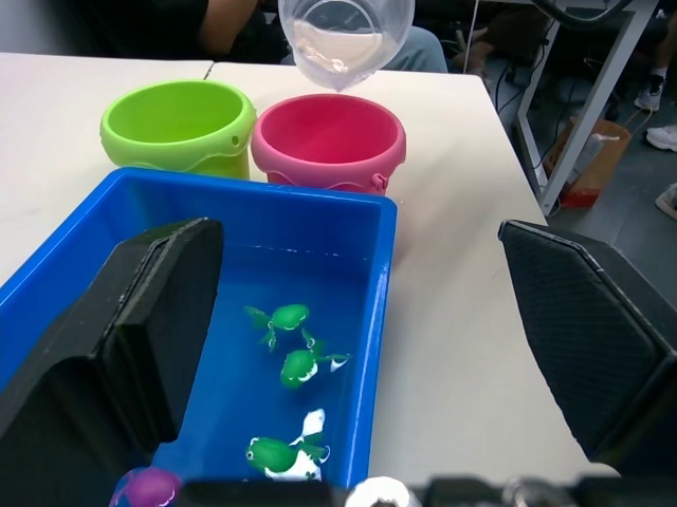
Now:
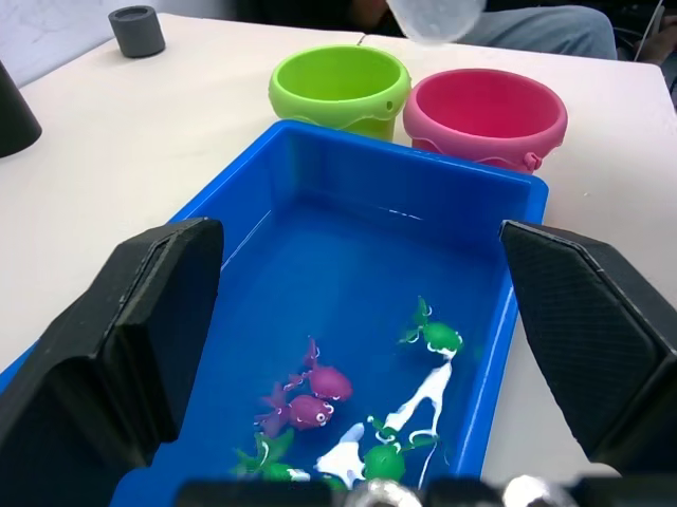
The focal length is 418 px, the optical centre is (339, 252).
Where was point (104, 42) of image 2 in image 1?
out of view
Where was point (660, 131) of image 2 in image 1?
[488, 135]
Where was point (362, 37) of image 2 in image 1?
[210, 66]
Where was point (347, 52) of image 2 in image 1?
[183, 87]
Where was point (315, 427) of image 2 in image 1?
hidden
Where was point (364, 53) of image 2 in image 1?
[202, 87]
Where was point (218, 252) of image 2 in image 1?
on the gripper
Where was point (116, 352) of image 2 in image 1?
on the gripper
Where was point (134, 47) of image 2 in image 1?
out of view
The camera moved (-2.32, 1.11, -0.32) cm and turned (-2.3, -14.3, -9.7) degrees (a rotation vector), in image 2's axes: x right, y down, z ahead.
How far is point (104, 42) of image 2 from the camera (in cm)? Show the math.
Same point in image 1: out of view, so can't triangulate
Depth ≈ 69.1 cm
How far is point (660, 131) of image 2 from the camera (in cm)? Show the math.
Same point in image 1: (488, 135)
Lens distortion: too large to triangulate
Depth ≈ 44.7 cm
